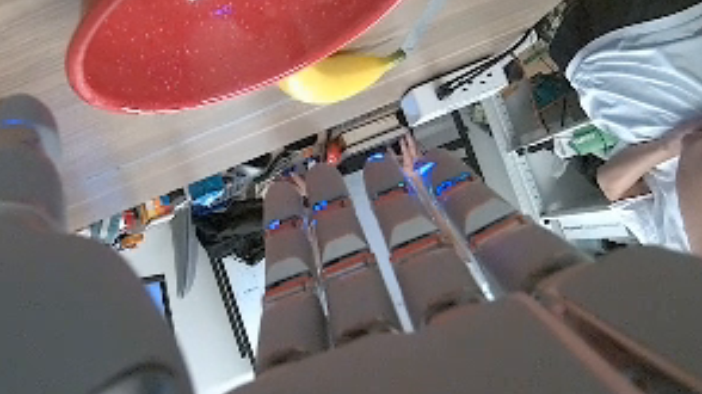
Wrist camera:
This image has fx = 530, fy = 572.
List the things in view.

Robot fingers, red bowl, banana, table, power strip, person

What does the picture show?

A robot hand with grey fingers and blue lights reaches toward a wooden table holding a red speckled bowl and a yellow banana, with a cluttered room and a person in the background.

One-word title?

Reaching

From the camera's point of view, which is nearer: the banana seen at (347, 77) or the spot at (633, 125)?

banana seen at (347, 77)

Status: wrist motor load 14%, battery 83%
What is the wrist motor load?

The wrist motor load is 14%.

